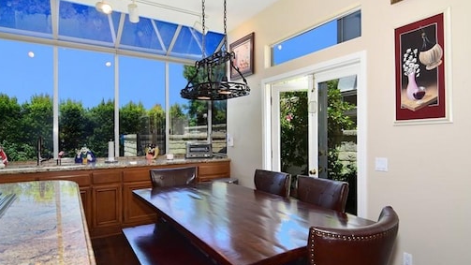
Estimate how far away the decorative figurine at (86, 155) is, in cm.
417.2
